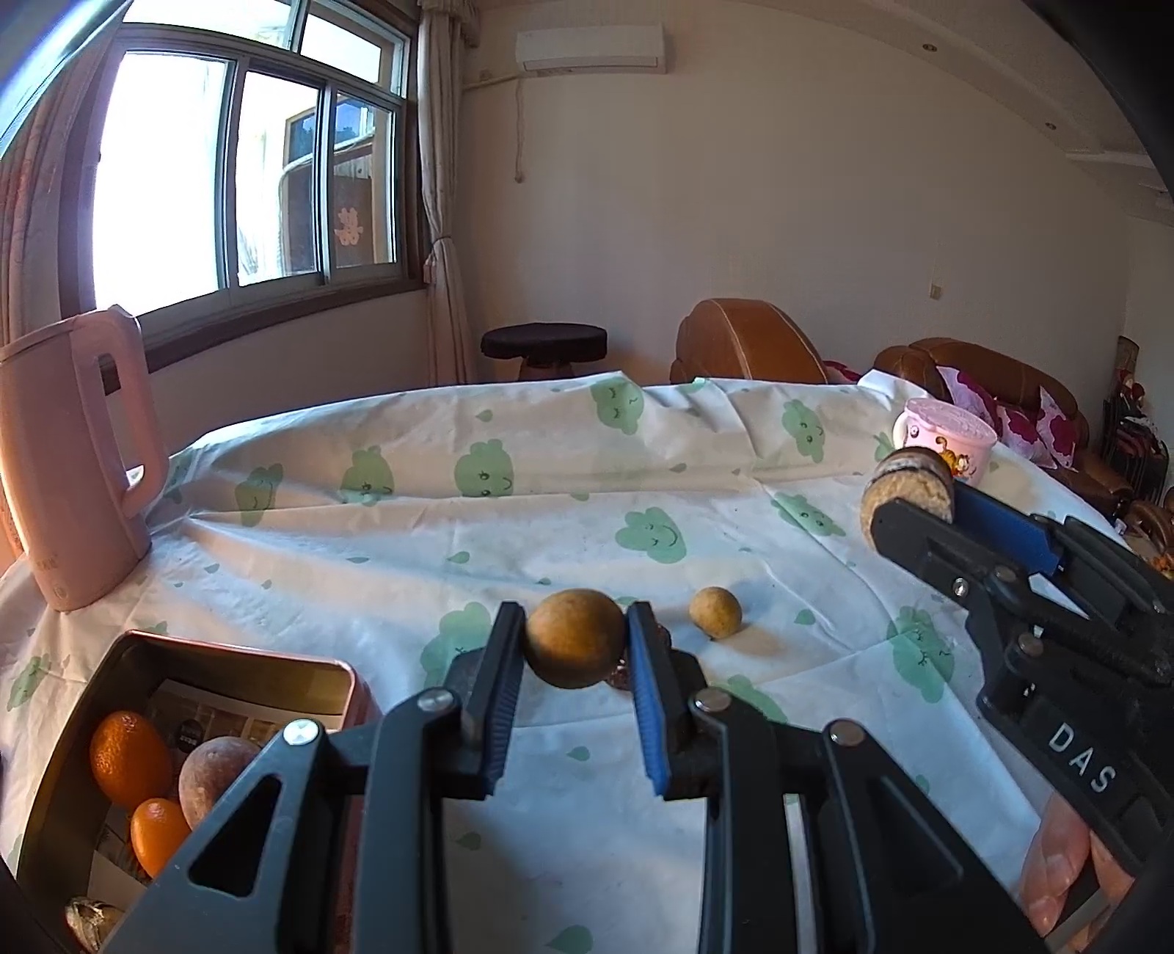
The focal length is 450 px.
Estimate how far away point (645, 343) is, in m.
2.33
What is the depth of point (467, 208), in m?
2.03
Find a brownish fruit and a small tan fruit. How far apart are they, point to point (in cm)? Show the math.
Brownish fruit: at (577, 627), depth ≈ 10.3 cm
Small tan fruit: at (715, 610), depth ≈ 20.4 cm
Offset in the image plane ≈ 7.1 cm
Depth offset = 20.4 - 10.3 = 10.1 cm
Straight-line distance = √(offset in the image plane² + depth offset²) = √(7.1² + 10.1²) = 12.3 cm
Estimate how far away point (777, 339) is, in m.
1.19
